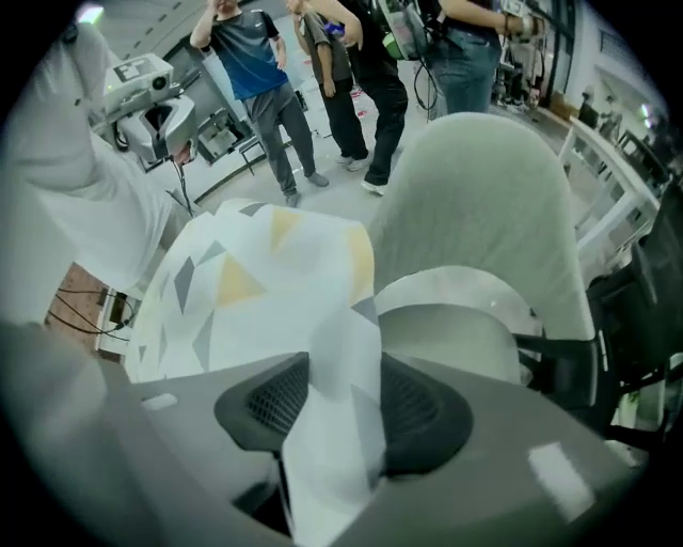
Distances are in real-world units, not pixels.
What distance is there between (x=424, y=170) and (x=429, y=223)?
0.084 metres

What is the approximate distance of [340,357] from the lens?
0.409 feet

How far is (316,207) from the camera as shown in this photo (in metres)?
1.407

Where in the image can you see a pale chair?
(502, 193)

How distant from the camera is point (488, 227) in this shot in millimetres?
205

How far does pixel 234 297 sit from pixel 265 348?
0.227ft

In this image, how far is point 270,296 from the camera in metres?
0.149

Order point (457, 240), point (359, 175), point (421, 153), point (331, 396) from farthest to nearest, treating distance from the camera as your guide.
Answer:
point (359, 175), point (457, 240), point (421, 153), point (331, 396)

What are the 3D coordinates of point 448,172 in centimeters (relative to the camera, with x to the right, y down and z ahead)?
(14.5, -13.5, 17.4)

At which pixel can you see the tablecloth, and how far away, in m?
[257,290], 0.157 m

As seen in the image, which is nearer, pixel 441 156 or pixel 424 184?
pixel 441 156

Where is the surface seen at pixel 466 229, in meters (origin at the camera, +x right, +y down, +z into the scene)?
(0.207, -0.072, 0.223)

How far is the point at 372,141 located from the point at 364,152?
1.439 ft

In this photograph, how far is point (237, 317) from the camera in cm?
14.0

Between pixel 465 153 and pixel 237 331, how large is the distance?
1.103 ft

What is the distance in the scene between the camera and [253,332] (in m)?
0.133

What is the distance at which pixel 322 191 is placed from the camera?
1467 mm

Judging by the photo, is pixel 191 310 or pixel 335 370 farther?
pixel 191 310

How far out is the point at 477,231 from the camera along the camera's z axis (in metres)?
0.218
